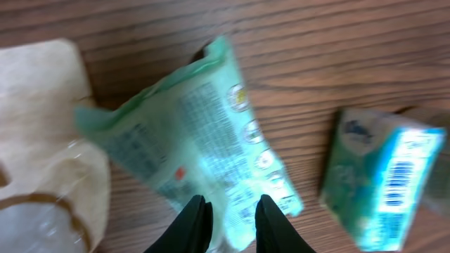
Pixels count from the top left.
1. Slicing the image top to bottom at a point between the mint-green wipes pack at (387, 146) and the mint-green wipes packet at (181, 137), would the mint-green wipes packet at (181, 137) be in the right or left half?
left
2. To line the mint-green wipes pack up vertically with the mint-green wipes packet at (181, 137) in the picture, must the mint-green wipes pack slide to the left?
yes
